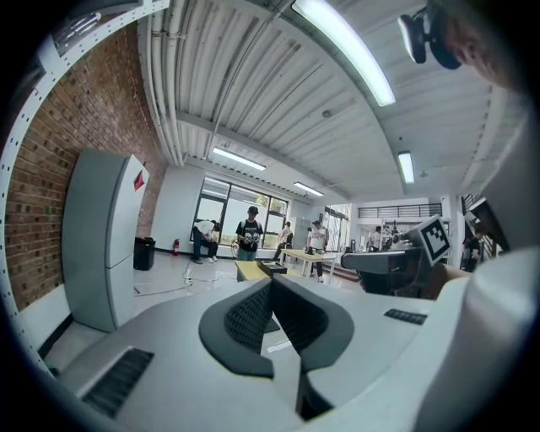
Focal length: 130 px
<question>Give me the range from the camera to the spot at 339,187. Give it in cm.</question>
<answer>356</answer>
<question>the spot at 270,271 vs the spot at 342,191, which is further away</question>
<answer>spot at 342,191</answer>
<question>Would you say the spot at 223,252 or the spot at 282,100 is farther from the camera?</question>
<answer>spot at 223,252</answer>
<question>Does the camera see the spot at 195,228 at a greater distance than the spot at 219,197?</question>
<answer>No.</answer>
